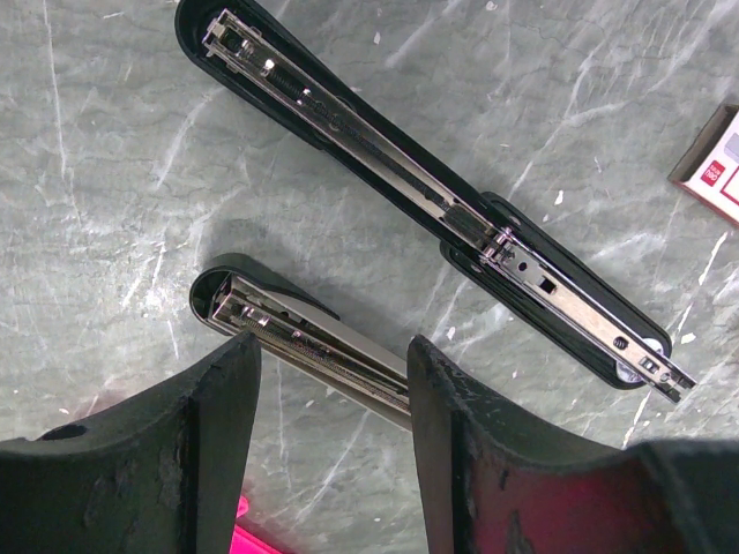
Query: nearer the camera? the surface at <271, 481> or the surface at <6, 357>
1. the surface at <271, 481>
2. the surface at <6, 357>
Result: 2.
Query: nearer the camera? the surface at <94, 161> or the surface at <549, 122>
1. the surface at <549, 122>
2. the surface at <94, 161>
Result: 2.
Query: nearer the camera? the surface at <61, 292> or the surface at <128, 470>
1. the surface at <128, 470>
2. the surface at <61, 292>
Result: 1.
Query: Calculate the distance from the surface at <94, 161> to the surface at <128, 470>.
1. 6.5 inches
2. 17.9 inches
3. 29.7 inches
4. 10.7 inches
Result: 1.
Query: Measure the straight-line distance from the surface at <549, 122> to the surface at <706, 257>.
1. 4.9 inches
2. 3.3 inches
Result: 1.
